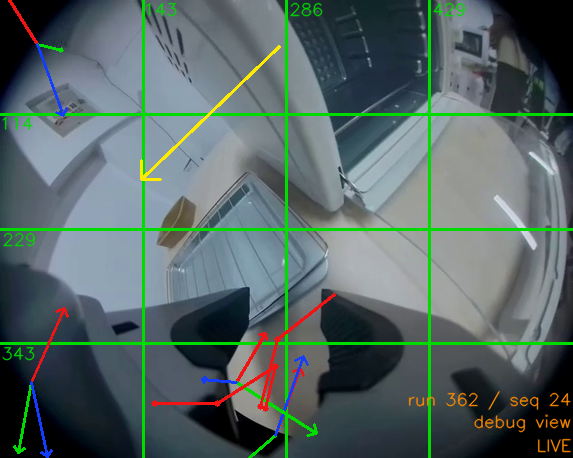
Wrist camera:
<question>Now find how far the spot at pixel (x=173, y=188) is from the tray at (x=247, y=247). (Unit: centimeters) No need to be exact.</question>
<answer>137 cm.</answer>
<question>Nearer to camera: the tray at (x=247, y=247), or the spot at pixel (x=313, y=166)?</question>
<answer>The spot at pixel (x=313, y=166).</answer>
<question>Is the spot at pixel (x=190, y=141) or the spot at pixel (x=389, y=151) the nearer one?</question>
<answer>The spot at pixel (x=389, y=151).</answer>
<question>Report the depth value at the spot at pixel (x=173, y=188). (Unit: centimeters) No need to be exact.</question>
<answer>104 cm.</answer>
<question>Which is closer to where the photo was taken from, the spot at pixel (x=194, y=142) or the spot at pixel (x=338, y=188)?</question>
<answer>The spot at pixel (x=338, y=188).</answer>
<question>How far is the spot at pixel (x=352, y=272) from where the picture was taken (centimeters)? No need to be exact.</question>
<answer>12 cm.</answer>
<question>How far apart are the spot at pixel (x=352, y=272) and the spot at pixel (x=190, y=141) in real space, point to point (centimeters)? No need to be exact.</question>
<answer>175 cm.</answer>
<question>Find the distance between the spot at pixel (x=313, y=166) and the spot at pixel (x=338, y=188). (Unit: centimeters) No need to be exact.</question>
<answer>4 cm.</answer>
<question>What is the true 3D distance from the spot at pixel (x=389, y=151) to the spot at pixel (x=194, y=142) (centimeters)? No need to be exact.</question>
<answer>171 cm.</answer>
